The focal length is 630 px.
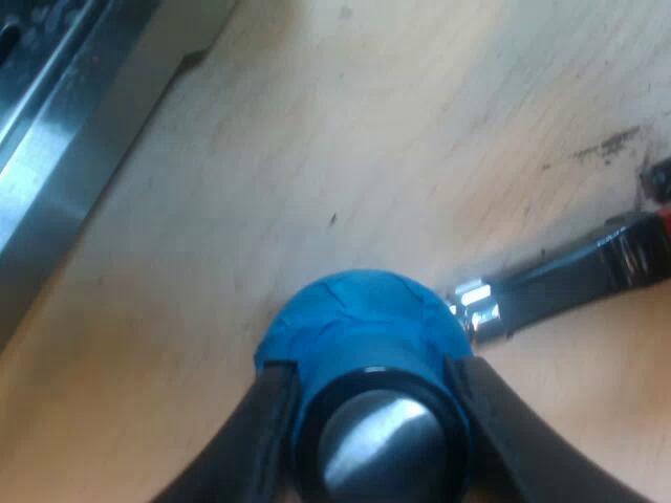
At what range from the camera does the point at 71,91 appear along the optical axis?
18.5cm

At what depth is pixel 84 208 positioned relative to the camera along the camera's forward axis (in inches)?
8.38

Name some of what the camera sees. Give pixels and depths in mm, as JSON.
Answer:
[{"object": "table", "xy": [366, 136], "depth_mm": 252}, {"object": "blue tamper", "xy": [358, 325], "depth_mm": 119}]

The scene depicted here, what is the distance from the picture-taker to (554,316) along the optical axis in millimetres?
234

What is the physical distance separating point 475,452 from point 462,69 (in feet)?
0.667

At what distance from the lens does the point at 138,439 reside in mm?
227

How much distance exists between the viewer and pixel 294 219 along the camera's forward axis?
24.4 cm

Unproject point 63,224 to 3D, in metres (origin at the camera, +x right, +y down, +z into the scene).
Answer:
(-0.090, -0.014, 0.206)

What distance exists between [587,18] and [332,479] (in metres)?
0.252

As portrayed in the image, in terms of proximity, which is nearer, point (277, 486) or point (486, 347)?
point (277, 486)

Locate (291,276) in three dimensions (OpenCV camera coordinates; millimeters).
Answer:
(-20, 3, 241)

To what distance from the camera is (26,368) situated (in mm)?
224

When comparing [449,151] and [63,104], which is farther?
[449,151]

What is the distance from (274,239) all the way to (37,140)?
89mm

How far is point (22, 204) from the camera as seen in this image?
183mm

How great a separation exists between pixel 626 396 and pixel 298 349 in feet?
0.601

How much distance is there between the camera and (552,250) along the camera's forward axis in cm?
25.3

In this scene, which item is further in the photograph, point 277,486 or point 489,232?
point 489,232
